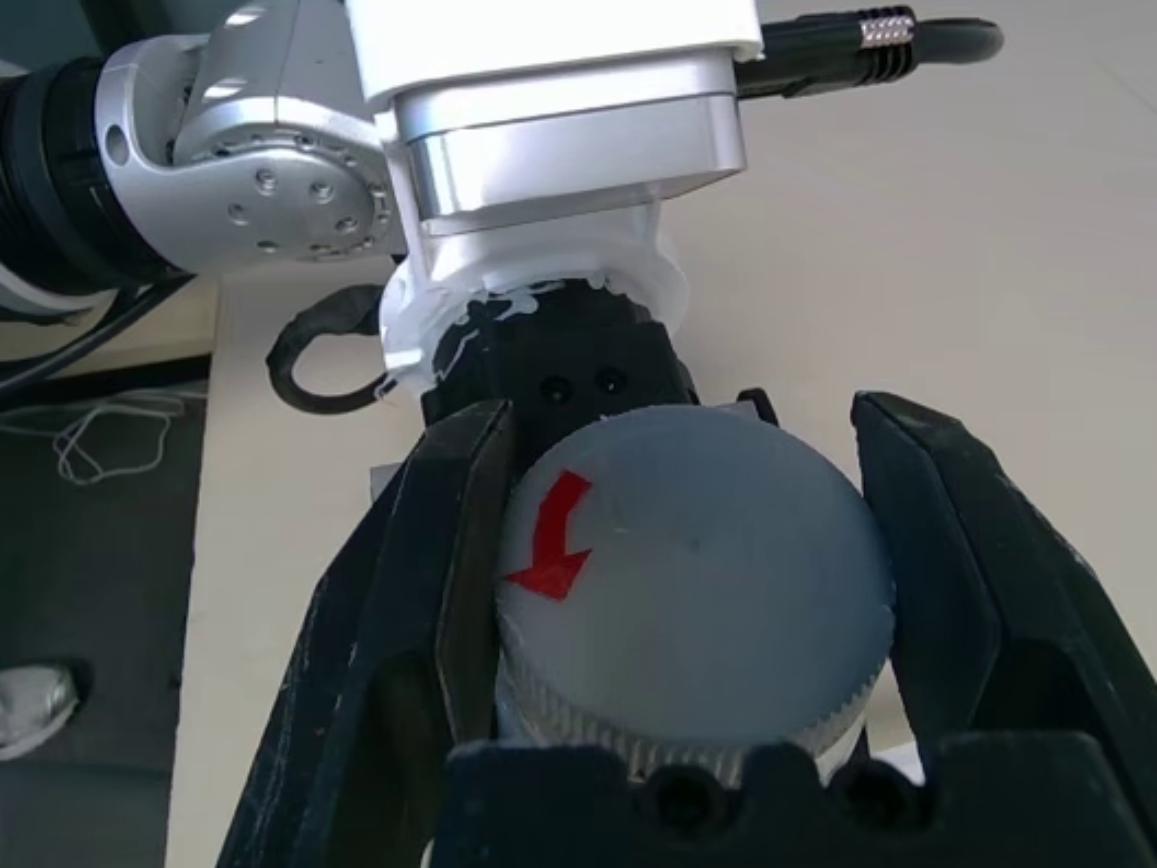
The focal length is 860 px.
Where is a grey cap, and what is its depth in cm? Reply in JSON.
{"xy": [695, 564], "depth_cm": 10.1}
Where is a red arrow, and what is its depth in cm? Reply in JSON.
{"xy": [548, 533], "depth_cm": 10.3}
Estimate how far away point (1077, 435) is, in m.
0.404
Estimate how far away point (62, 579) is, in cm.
94.7
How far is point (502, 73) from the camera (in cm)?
12.8
